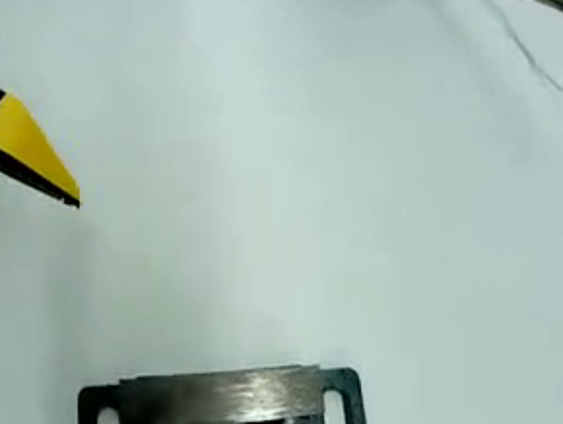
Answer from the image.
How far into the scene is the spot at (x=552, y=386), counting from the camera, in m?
0.211m, roughly.
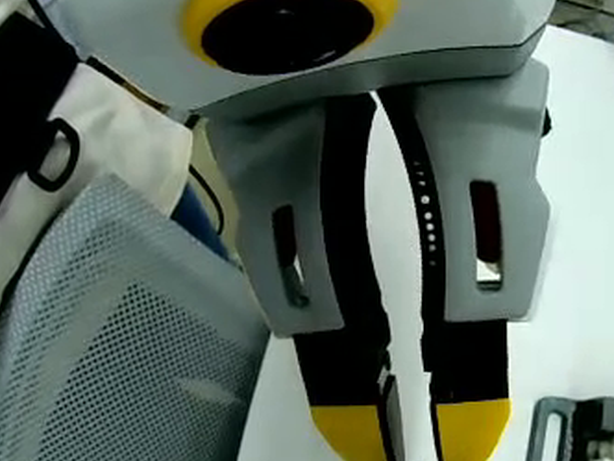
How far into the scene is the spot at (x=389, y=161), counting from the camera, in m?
0.332m, roughly.
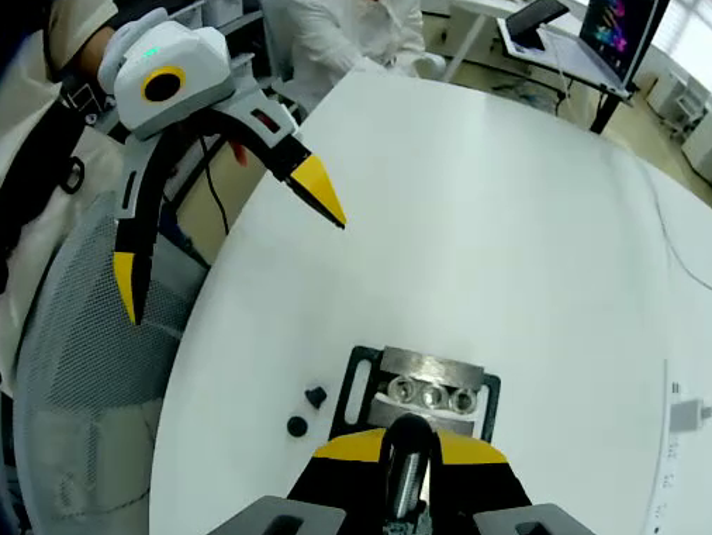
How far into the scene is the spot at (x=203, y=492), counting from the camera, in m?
0.199m, roughly.
